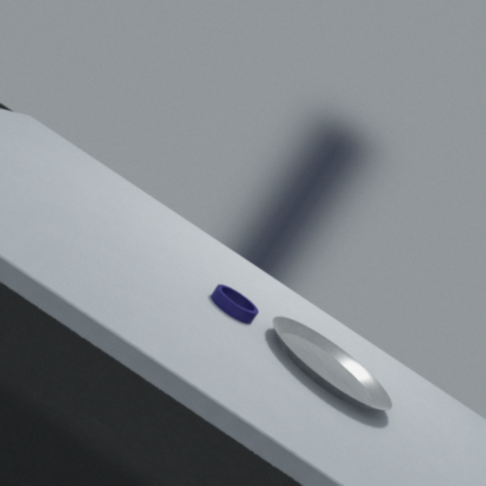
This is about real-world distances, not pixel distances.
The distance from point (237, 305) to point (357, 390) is 28.7 cm.
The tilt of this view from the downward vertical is 81°.
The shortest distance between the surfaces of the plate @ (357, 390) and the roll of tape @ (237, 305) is 3.0 cm.
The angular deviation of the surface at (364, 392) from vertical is 89°.
